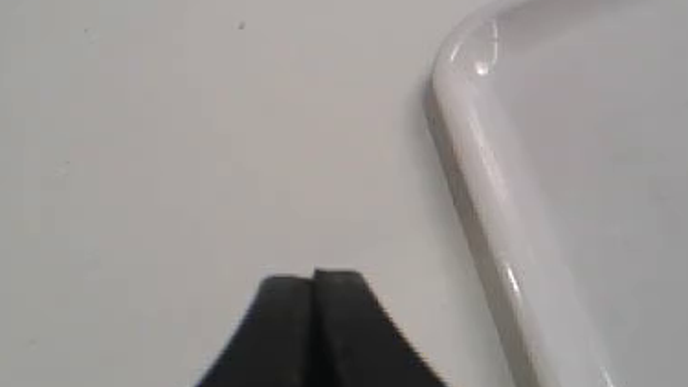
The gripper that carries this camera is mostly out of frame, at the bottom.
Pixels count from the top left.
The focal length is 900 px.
Prompt: what depth is the tray at column 461, row 66 at
(Unit: inches) Roughly is fine.
Response: 14 inches

Prompt: The tray at column 461, row 66: left or right of the hand?
Response: Right

